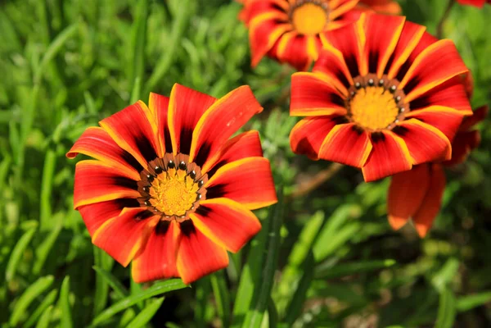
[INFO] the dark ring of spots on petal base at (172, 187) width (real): 1 inch.
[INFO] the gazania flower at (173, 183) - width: 3 inches.
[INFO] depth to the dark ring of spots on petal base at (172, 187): 11 inches.
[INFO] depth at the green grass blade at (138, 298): 11 inches.
